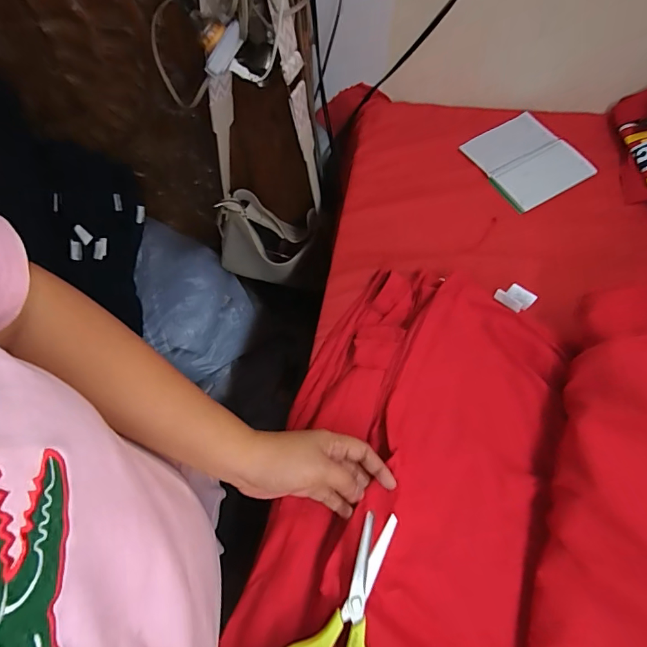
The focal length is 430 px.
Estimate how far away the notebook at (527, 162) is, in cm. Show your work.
Edge pixels: (459, 147), (596, 173)
Actual size ≈ 21.9 cm
Apparent size = √((596 − 459)² + (173 − 147)²) = 139 px
Distance = focal length × actual size / apparent size = 430 × 21.9 / 139 = 67.7 cm
